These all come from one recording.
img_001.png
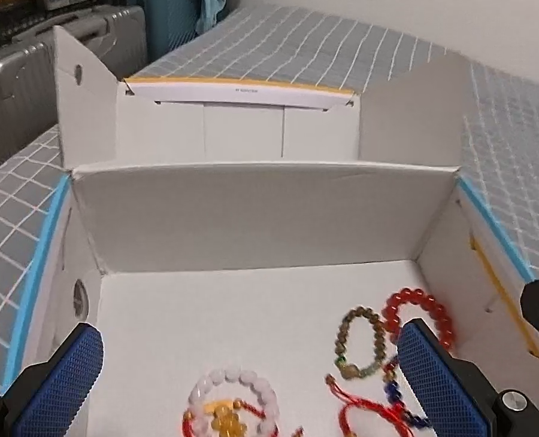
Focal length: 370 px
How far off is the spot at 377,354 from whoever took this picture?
0.288 m
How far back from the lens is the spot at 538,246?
0.431 m
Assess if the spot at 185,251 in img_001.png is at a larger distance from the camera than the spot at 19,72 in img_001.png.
no
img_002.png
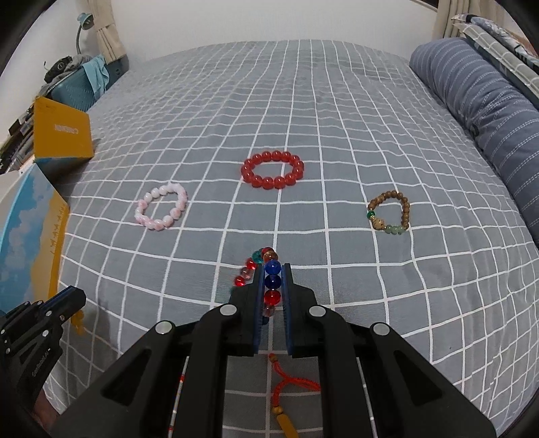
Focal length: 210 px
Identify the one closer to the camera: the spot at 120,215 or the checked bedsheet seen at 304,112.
the spot at 120,215
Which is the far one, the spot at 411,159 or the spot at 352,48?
the spot at 352,48
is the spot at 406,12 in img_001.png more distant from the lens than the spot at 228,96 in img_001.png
yes
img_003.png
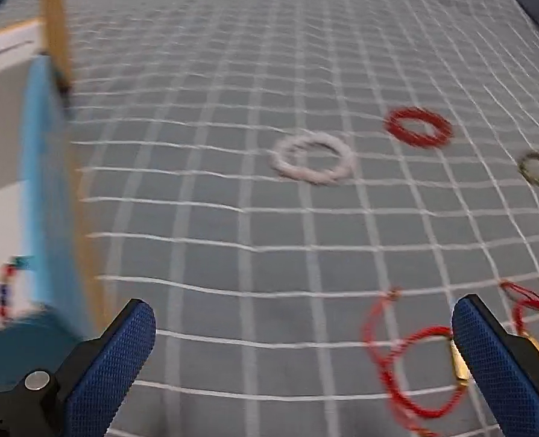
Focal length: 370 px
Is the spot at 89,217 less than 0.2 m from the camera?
no
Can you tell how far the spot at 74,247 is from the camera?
0.199 m
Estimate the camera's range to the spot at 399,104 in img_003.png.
0.419 m
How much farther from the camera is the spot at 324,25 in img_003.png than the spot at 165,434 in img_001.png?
0.347 m
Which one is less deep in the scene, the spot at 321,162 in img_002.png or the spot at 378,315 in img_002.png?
the spot at 378,315 in img_002.png
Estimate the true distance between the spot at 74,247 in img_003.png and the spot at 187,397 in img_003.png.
0.112 m
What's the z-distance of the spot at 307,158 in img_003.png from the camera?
0.338 m
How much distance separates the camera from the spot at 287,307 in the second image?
0.079 m
